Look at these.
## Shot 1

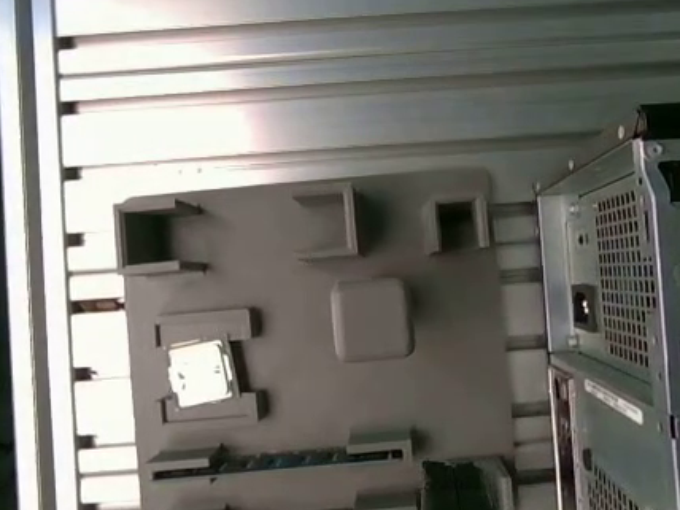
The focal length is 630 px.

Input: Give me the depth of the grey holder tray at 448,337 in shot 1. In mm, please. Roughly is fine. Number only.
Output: 368
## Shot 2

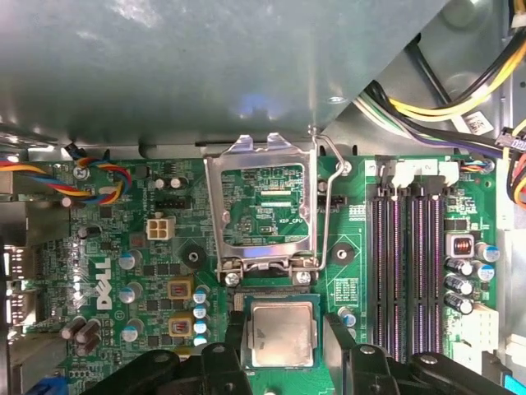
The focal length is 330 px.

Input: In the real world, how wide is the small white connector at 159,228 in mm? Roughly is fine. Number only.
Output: 13
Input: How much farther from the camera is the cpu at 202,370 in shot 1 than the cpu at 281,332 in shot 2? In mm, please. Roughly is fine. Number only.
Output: 195
